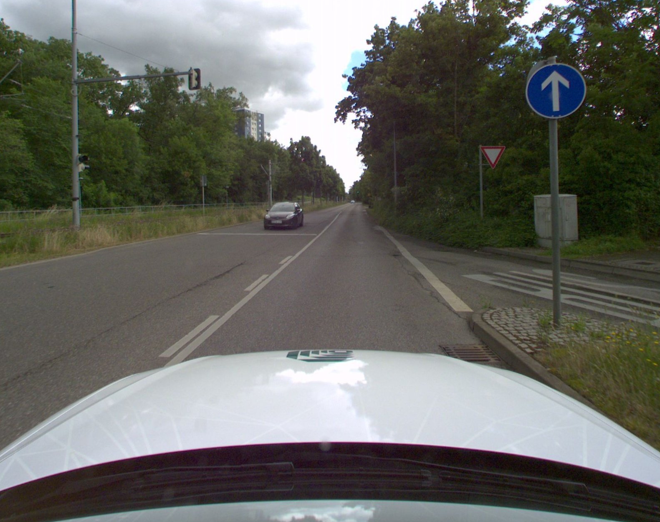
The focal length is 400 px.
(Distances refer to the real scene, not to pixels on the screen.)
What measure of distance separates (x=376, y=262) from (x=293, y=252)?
3.06 metres

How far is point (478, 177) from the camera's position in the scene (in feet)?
54.2

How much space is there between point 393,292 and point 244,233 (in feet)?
46.0

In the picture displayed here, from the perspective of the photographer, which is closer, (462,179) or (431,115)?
(431,115)

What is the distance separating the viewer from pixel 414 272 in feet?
29.2

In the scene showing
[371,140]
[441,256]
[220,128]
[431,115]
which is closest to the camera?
[441,256]

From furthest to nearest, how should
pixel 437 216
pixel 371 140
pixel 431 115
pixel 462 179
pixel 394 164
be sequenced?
1. pixel 371 140
2. pixel 394 164
3. pixel 462 179
4. pixel 431 115
5. pixel 437 216

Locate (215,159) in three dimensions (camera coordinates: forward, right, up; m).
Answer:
(58.28, -17.08, 14.68)

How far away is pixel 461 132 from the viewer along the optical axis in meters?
15.8

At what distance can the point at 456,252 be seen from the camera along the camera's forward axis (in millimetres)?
12491

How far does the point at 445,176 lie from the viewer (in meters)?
19.3

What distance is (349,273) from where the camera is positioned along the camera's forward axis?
873cm

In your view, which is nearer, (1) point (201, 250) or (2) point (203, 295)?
(2) point (203, 295)

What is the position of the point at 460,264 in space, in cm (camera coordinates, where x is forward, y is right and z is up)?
(988, 310, -7)

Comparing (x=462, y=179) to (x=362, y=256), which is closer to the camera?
(x=362, y=256)

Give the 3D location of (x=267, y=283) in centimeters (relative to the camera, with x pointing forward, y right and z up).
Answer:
(773, -117, -41)

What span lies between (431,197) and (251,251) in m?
9.78

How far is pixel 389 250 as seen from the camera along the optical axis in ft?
43.1

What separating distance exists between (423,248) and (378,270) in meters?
4.79

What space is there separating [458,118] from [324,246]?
10133mm

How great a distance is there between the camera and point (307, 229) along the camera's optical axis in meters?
22.3

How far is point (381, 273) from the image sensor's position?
880 centimetres

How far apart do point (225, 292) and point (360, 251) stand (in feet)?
20.9
